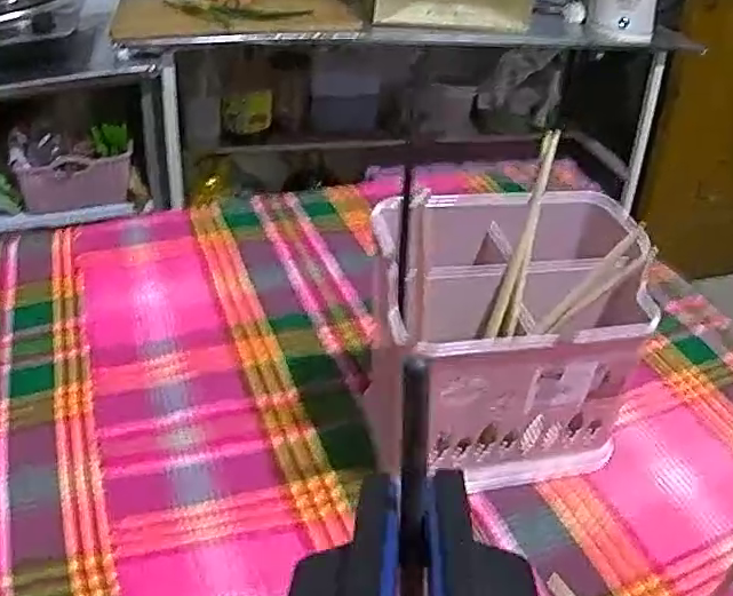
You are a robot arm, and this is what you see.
Say the depth of the spot at pixel (358, 141).
1.595 metres

the depth at the spot at pixel (662, 559)?
0.357 metres

Estimate the distance between the camera and the spot at pixel (199, 323).
0.518 metres

Please report the distance between the lens and the spot at pixel (287, 31).
1.122 metres

Which is closer: the spot at pixel (519, 429), the spot at pixel (412, 9)?
the spot at pixel (519, 429)

Camera distance of the spot at pixel (21, 460)?
0.395 metres

